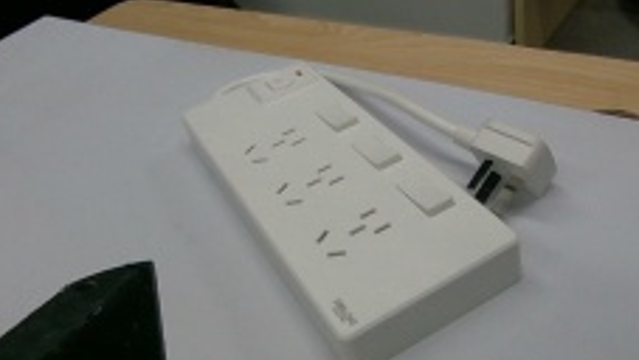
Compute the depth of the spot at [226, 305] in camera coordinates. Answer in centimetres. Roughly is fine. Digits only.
29
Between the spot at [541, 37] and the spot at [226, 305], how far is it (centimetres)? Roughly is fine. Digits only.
155
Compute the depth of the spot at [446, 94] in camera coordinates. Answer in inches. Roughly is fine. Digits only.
15
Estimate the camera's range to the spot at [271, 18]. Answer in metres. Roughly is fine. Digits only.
0.59
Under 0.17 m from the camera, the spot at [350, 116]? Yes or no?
no
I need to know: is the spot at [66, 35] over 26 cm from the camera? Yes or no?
yes
